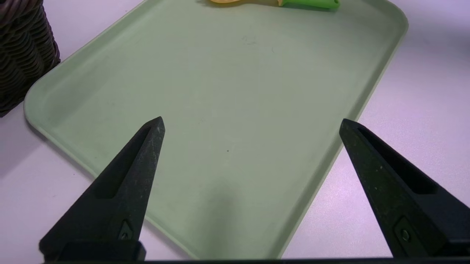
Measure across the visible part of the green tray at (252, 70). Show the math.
True size ≈ 27.4 cm
Edge pixels: (107, 29), (336, 154)
Apparent size = √((336 - 107)² + (154 - 29)²) = 261 px
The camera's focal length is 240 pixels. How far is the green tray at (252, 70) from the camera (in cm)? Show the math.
Distance = focal length · true size / apparent size = 240 · 27.4 / 261 = 25.2 cm
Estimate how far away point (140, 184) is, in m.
0.088
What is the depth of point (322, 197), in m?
0.218
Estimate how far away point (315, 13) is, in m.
0.304
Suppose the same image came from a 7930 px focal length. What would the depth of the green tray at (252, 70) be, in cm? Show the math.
Distance = focal length · true size / apparent size = 7930 · 27.4 / 261 = 832.5 cm
